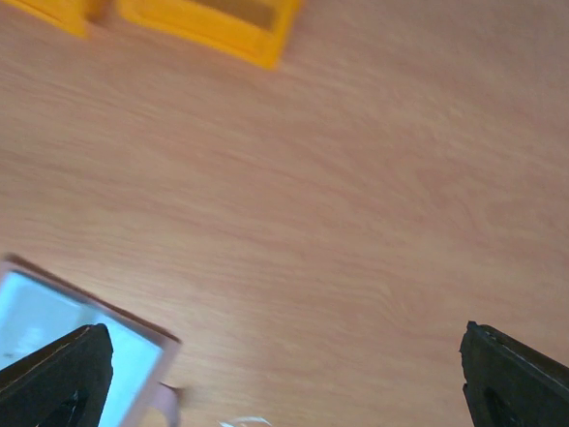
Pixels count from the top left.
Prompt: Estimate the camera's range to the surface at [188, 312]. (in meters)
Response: I'd estimate 0.327 m.

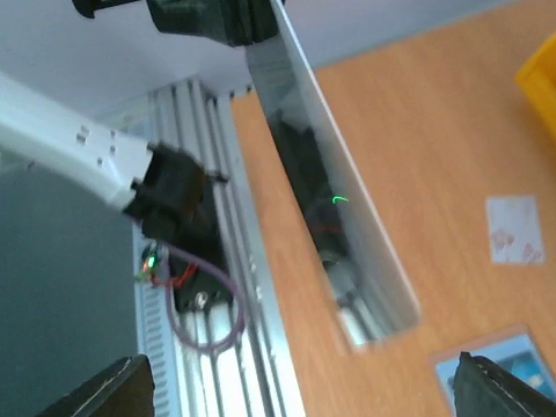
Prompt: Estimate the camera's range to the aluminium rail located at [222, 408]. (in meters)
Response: I'd estimate 0.482 m.

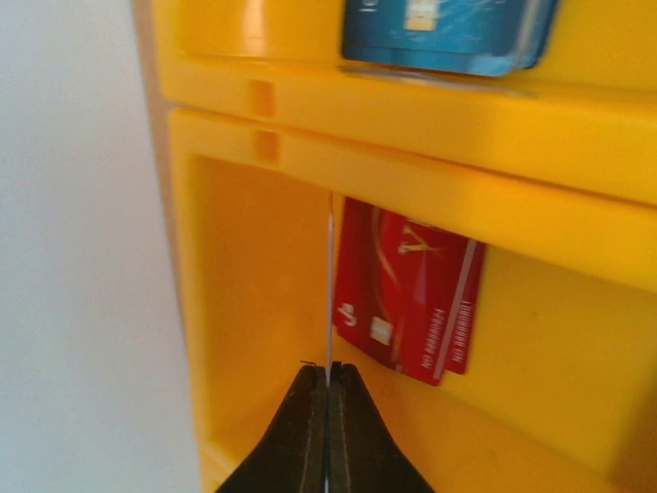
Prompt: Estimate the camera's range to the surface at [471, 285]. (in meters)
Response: I'd estimate 0.143 m.

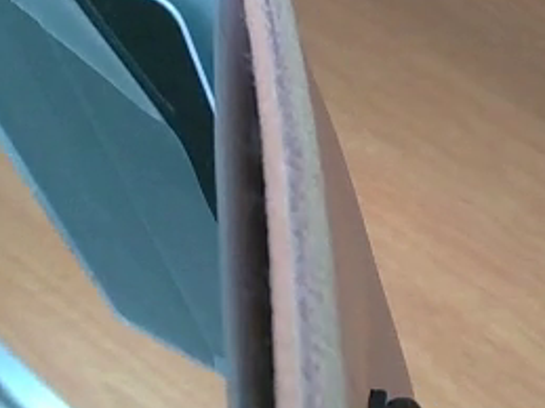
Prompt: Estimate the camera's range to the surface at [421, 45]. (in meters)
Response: I'd estimate 0.450 m.

